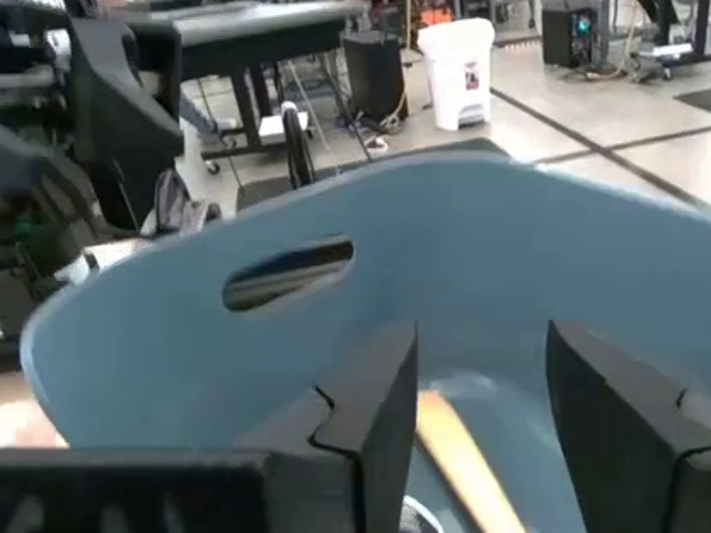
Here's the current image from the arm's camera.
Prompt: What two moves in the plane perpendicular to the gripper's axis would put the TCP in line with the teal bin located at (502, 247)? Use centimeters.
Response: right by 2.3 centimetres, down by 3.7 centimetres

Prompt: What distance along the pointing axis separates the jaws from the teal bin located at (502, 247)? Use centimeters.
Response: 15.1 centimetres

